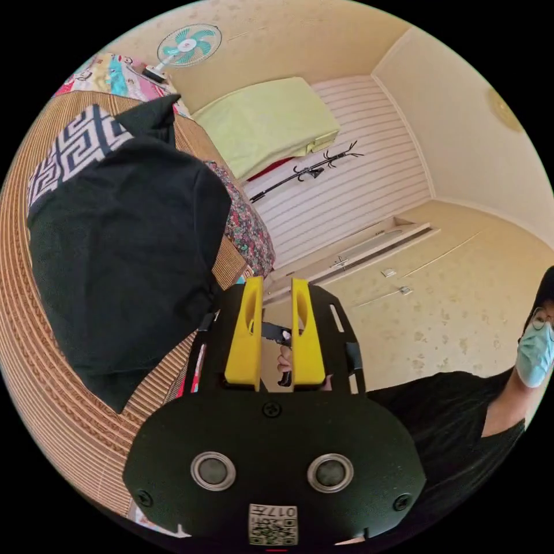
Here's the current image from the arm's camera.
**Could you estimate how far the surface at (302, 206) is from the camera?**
7.1 feet

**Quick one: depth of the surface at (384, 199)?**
6.4 feet

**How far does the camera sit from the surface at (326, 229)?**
7.6 feet

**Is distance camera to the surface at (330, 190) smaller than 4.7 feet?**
nope

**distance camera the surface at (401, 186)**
5.9 feet

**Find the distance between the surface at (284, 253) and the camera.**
8.4 feet

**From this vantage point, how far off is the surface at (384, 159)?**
5.4 feet

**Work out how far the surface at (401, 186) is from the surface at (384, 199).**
1.3 feet

